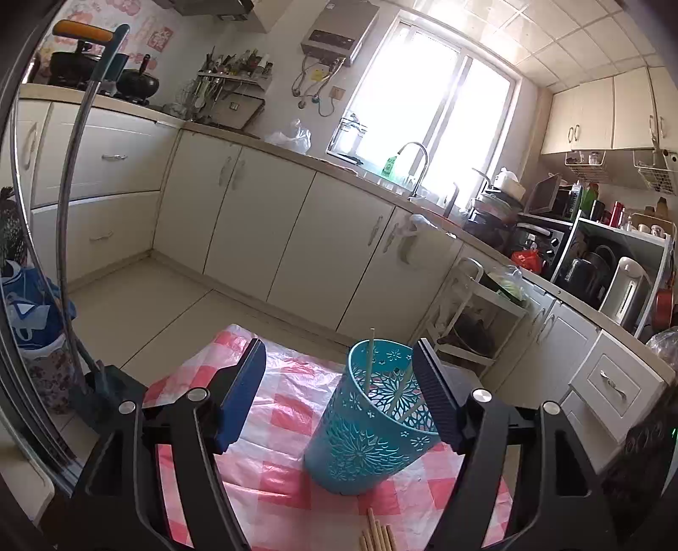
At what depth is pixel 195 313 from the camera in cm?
104.2

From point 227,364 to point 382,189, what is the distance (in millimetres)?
954

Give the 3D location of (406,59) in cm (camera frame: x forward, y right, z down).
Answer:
(134.8, 49.9, -155.5)

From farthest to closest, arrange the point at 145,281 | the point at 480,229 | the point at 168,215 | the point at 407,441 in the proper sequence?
1. the point at 480,229
2. the point at 168,215
3. the point at 145,281
4. the point at 407,441

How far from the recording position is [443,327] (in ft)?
3.582

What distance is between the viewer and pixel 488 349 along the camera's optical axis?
3.497 ft

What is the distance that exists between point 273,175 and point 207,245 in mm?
474

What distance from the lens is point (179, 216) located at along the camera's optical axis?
113.0 centimetres

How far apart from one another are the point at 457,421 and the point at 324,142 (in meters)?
1.701

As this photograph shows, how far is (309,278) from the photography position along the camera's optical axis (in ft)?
3.959

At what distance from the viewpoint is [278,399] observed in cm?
32.4

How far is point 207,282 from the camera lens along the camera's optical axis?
1.241 metres

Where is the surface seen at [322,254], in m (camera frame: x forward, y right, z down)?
(1.167, -0.067, -0.095)

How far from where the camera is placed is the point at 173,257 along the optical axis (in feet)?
3.954

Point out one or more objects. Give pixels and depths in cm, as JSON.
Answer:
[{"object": "pink-checked table", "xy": [276, 488], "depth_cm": 20.0}, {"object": "teal perforated plastic holder", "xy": [373, 420], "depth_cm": 17.6}]

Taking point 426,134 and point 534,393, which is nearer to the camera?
point 534,393

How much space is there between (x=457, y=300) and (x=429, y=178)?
3.197ft

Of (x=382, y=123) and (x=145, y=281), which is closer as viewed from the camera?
(x=145, y=281)
